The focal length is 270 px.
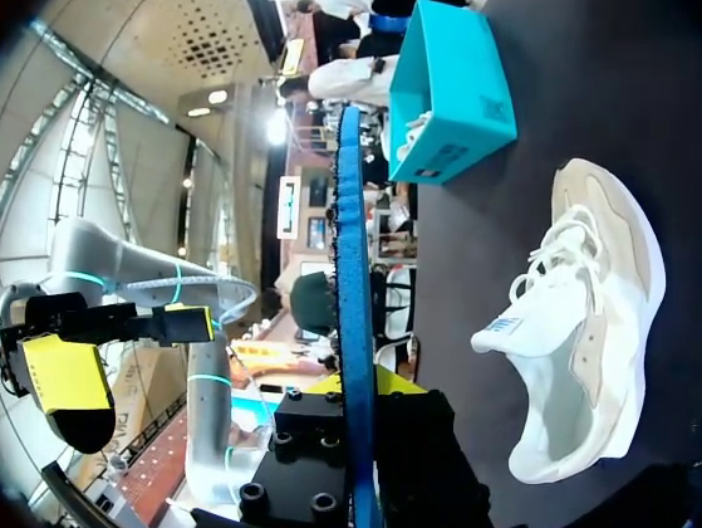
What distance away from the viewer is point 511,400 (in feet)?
1.010

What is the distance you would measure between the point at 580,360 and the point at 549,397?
0.296ft

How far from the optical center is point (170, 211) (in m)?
4.611

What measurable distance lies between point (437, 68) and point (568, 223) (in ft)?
0.974

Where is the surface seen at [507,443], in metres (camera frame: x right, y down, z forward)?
(0.241, 0.280, 0.288)

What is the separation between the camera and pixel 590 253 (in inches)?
5.17

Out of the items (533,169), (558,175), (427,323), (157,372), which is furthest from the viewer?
(157,372)

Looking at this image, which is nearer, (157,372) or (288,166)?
(157,372)

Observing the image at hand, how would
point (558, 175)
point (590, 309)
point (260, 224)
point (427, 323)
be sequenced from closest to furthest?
point (590, 309), point (558, 175), point (427, 323), point (260, 224)

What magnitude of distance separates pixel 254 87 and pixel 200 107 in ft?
4.460

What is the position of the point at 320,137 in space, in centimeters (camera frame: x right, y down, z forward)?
(-68.3, -275.4, 530.2)

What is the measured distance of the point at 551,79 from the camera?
0.201m

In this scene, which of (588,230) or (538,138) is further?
(538,138)

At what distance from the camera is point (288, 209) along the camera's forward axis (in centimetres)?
577.4

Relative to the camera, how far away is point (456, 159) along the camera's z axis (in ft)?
1.463

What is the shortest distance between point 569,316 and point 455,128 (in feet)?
1.019

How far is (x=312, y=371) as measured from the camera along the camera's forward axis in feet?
14.197

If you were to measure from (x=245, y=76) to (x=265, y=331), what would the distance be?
572.2 cm

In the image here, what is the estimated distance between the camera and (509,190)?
1.149ft

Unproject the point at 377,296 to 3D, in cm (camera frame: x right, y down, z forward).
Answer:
(14.5, 17.6, 144.7)

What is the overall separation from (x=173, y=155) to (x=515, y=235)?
20.967 feet

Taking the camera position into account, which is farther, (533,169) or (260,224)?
(260,224)

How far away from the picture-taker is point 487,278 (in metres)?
0.424
